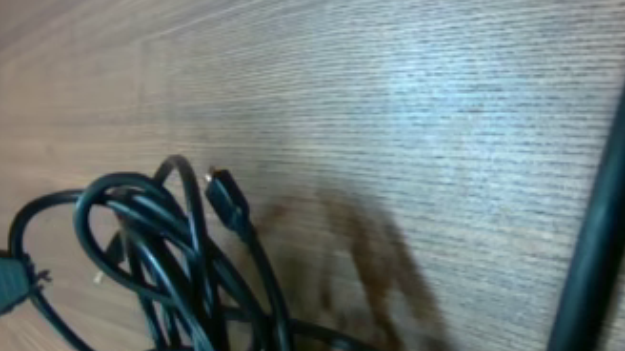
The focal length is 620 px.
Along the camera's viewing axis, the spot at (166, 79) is 38.4cm out.
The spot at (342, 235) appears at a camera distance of 26.0cm.
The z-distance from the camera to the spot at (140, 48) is 41.3cm.
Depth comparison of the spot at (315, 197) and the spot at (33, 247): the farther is the spot at (33, 247).
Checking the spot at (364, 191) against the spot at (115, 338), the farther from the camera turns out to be the spot at (115, 338).
